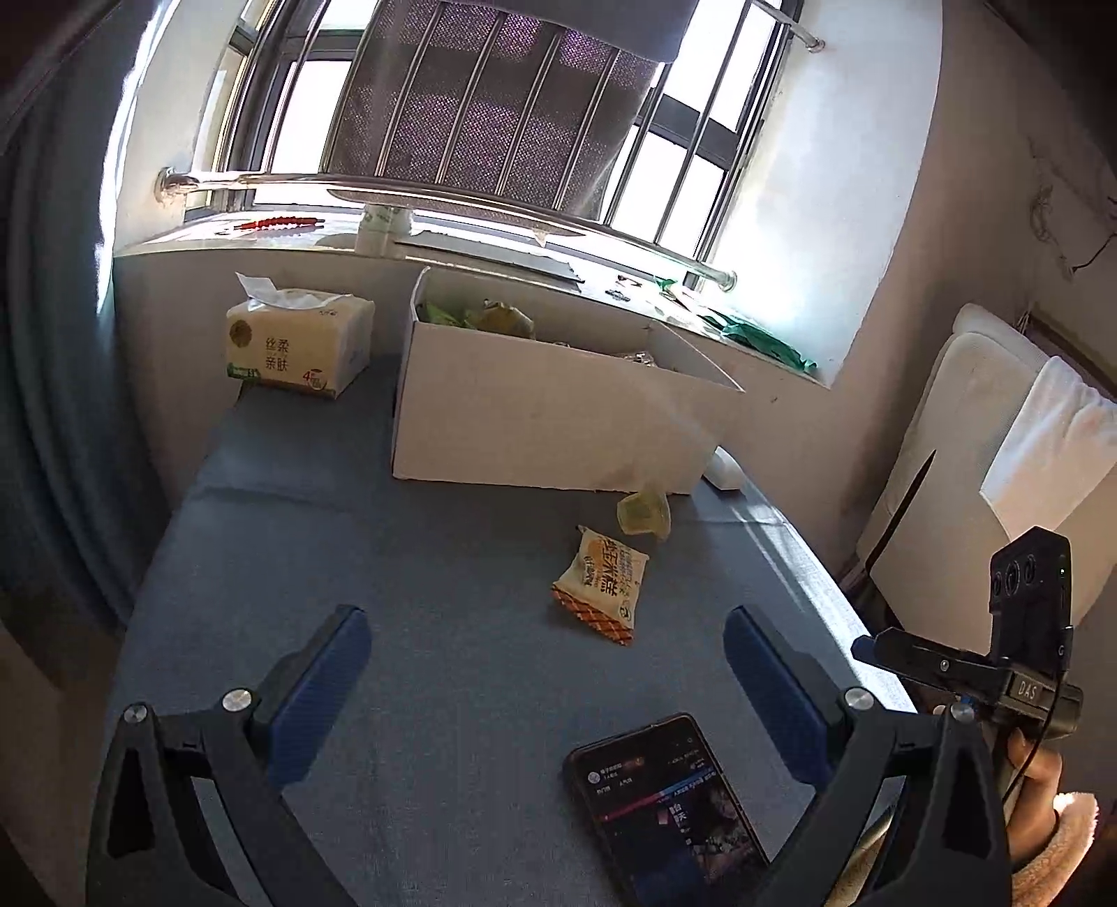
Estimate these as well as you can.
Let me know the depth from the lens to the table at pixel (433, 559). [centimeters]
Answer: 25.6 cm
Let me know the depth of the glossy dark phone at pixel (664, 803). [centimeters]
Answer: 15.6 cm
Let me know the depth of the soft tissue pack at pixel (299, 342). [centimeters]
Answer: 32.3 cm
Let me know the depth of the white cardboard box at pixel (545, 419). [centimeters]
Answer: 30.7 cm
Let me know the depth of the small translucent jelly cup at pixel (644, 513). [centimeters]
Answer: 32.6 cm
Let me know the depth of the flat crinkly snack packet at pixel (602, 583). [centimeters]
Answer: 26.0 cm
